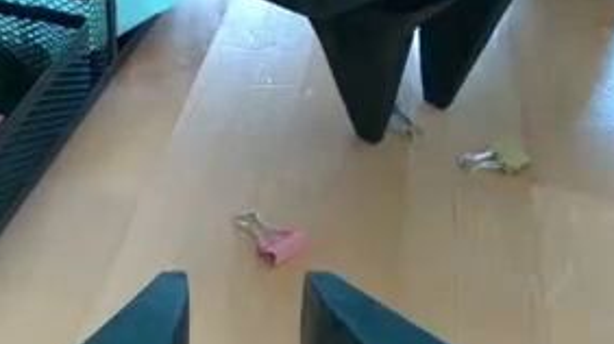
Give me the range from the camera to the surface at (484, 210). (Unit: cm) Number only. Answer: 27.7
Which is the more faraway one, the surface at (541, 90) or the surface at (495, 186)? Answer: surface at (541, 90)
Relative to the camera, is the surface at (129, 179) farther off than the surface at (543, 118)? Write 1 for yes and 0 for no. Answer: 0
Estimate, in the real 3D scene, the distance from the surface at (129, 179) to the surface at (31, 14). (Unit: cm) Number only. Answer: 7.6
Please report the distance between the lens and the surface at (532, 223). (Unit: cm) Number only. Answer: 27.6
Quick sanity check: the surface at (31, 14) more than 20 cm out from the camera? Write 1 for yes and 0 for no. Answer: 1
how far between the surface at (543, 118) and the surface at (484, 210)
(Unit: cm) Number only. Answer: 7.2
